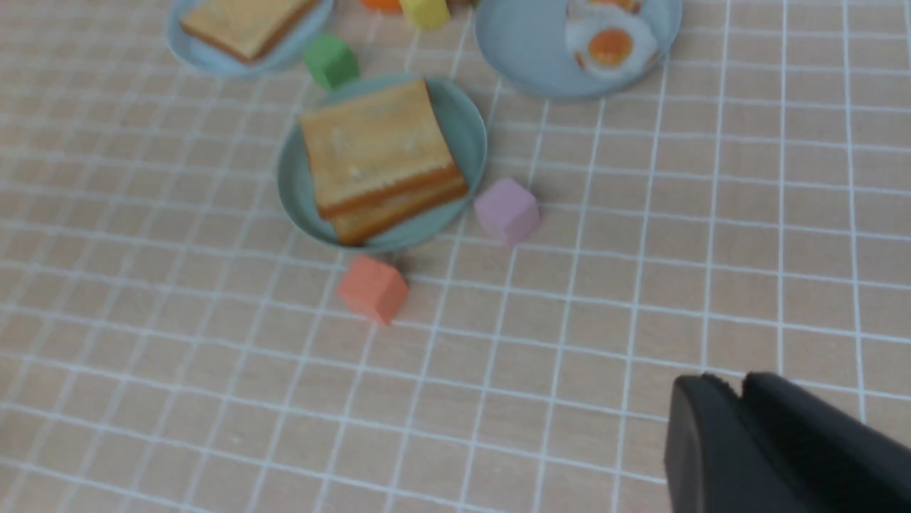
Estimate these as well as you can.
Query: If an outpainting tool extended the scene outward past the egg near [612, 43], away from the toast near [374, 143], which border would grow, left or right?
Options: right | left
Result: right
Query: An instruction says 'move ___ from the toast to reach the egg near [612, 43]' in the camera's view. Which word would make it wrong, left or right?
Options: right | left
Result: left
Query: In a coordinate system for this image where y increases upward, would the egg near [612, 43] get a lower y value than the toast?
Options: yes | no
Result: no
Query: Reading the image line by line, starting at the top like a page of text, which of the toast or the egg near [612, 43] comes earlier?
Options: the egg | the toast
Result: the egg
